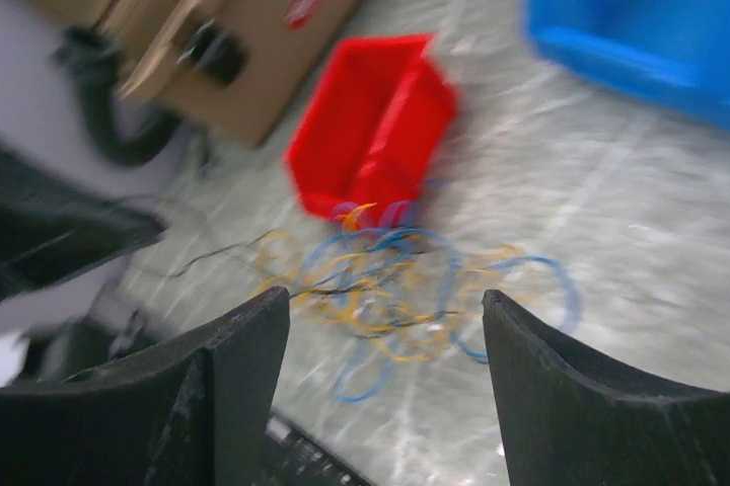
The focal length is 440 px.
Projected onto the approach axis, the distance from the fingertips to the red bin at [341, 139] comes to 0.30 meters.
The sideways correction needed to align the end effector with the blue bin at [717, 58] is 0.18 meters right.
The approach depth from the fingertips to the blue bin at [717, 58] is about 0.15 meters.
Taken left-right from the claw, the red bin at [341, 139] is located 0.06 meters left.
